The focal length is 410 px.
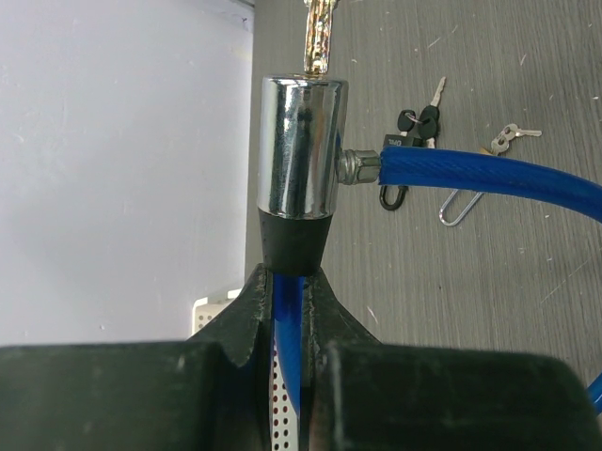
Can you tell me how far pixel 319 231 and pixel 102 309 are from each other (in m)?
0.622

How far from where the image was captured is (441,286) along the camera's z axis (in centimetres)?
40.1

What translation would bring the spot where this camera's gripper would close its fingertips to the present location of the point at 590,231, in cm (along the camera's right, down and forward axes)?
(22.0, -1.4, 15.4)

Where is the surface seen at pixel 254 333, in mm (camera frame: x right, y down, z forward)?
(-10, 23, 85)

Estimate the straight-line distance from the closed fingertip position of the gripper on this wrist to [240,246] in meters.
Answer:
0.652

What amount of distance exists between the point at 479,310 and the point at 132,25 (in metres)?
0.750

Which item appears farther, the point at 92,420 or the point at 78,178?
the point at 78,178

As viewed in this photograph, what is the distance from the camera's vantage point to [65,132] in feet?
2.123

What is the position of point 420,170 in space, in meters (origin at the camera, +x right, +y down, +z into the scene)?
(0.035, -0.016, 0.120)

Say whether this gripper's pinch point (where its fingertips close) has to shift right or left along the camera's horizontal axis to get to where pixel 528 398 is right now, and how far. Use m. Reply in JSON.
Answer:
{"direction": "right", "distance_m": 0.024}

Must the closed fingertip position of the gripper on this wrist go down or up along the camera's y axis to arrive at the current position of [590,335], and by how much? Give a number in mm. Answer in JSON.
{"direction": "down", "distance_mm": 61}

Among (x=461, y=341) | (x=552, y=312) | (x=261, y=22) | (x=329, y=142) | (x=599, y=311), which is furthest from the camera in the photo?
(x=261, y=22)

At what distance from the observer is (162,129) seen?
2.431 feet

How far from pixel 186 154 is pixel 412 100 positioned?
1.486 ft

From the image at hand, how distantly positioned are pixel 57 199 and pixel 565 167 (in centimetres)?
66.4

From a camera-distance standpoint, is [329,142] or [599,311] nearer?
[329,142]

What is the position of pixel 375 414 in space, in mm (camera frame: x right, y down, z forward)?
(6, 14, 31)

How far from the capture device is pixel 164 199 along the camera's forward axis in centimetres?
72.2

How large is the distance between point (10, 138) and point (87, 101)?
13.4cm

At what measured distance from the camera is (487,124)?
15.08 inches

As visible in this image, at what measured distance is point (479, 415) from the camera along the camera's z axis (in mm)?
31

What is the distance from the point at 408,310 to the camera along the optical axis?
0.431 metres

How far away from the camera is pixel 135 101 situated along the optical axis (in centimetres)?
72.2

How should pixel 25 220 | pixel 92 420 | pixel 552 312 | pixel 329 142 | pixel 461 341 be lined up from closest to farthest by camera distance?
1. pixel 92 420
2. pixel 329 142
3. pixel 552 312
4. pixel 461 341
5. pixel 25 220

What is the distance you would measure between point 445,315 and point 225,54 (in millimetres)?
701

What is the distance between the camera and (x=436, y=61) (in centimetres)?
44.3

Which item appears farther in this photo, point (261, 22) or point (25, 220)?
point (261, 22)
